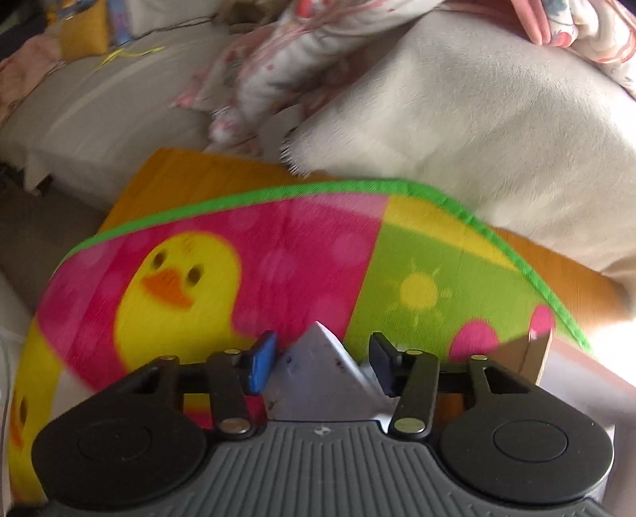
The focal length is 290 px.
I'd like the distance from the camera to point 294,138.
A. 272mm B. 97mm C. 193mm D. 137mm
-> C
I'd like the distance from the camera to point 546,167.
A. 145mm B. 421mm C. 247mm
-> A
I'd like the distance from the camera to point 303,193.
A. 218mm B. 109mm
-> A
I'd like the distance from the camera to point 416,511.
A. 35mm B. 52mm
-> A
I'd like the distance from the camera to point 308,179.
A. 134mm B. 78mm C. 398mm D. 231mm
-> D
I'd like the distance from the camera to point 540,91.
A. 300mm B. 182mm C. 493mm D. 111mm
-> D
